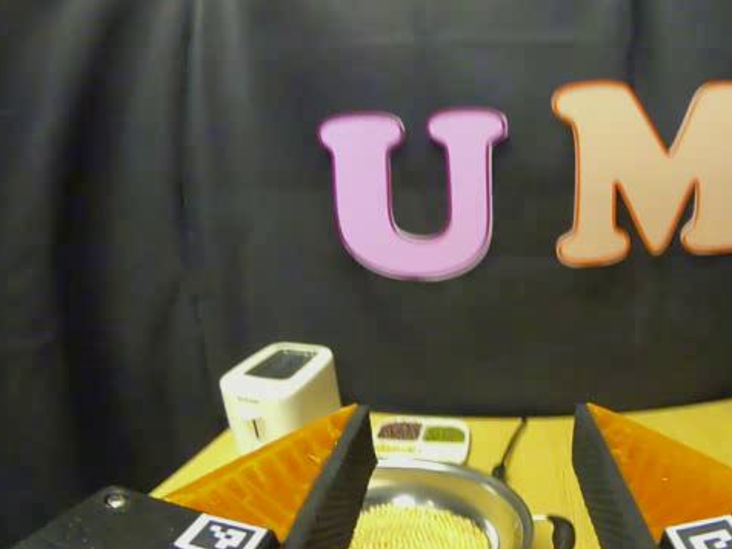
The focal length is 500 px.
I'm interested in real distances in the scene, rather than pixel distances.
Any idea how far pixel (677, 375) is from pixel (268, 71)? 95.4 cm
How far is pixel (63, 236) from pixel (580, 322)? 85.0 cm
Distance of pixel (415, 292) relative to pixel (191, 346)? 47.4 cm
Which is the closer of the two, pixel (109, 73) or pixel (191, 346)? pixel (109, 73)
Need the farther of pixel (63, 236) and pixel (268, 71) from the camera. pixel (268, 71)
Please report the distance between the lens and pixel (580, 322). 74.0 cm
the depth at pixel (677, 375)? 70.8 cm
